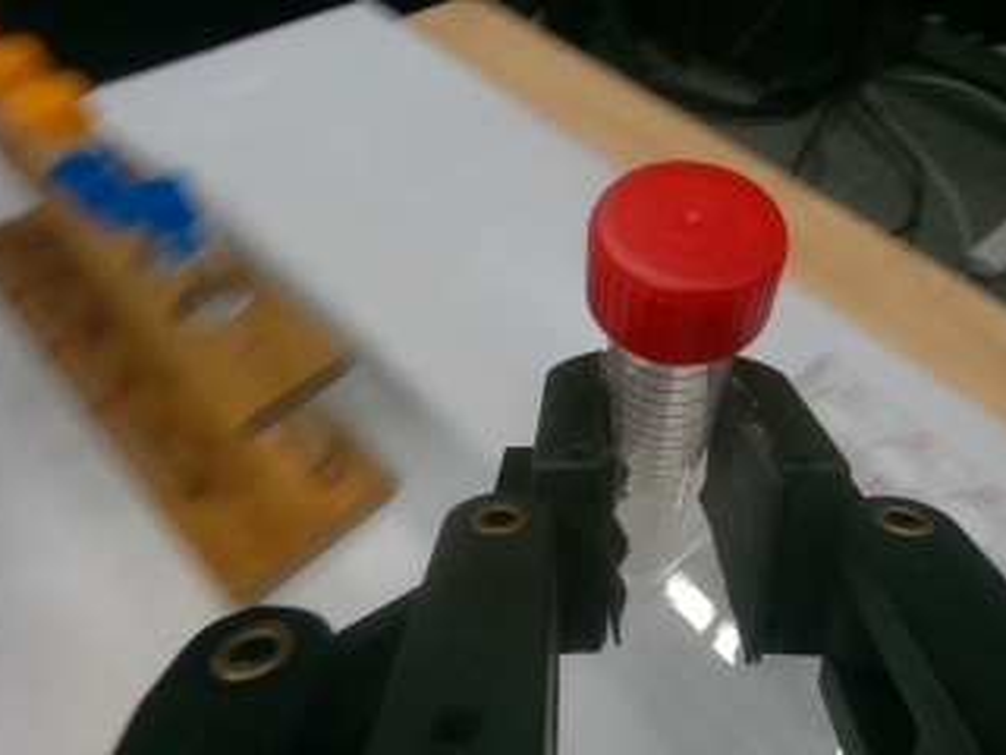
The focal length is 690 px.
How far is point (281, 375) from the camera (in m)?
0.19
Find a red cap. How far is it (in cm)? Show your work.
Location: (690, 237)
Opposite edges: (688, 165), (688, 363)
Apparent size = 363 - 165 = 198 px
Actual size ~ 1.8 cm
Depth = focal length * actual size / apparent size = 690 * 1.8 / 198 = 6.3 cm
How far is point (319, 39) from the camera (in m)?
0.47
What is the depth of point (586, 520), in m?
0.08
